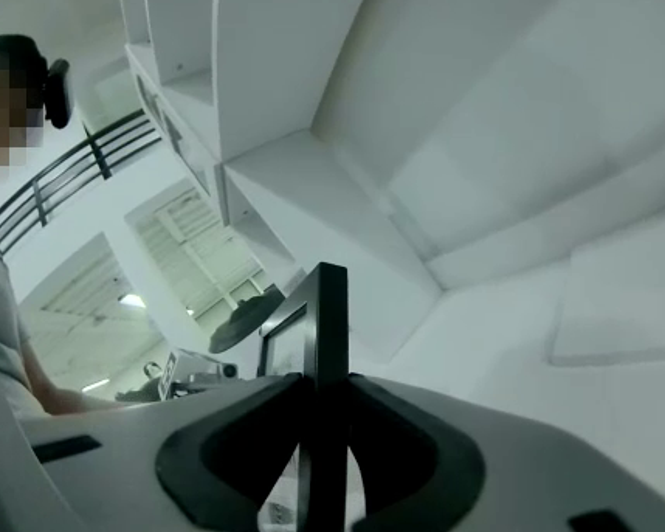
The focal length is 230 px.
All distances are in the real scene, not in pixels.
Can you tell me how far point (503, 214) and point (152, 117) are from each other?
1.052 meters

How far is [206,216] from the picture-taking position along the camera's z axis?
9.192ft

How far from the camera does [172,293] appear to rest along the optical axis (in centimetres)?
159.2

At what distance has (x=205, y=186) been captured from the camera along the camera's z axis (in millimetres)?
592

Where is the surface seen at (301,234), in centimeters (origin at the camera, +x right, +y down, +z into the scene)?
(-5.6, -5.6, 41.8)

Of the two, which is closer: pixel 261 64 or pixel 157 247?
pixel 261 64

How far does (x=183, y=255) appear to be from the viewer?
310.9 cm

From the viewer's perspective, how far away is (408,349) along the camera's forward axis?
0.408m

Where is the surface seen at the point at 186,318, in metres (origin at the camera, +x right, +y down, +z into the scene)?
(-1.103, 0.408, 1.586)

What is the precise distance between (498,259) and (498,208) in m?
0.088

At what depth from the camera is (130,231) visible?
1.544m

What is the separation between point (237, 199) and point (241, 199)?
0.034 feet

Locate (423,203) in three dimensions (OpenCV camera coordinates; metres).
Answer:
(0.190, -0.128, 0.461)

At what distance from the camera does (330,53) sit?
0.336 metres

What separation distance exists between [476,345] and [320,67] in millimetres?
530

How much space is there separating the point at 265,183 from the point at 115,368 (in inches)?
214.06

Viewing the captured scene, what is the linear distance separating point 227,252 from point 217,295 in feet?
4.806

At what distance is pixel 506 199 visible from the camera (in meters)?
0.326

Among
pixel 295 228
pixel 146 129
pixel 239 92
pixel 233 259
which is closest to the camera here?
pixel 239 92

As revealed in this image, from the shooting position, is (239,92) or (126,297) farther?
(126,297)

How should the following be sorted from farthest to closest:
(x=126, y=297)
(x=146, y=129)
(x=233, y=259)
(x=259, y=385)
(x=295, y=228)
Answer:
(x=233, y=259) > (x=126, y=297) > (x=146, y=129) > (x=295, y=228) > (x=259, y=385)

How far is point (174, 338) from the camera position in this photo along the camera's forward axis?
4.940 feet
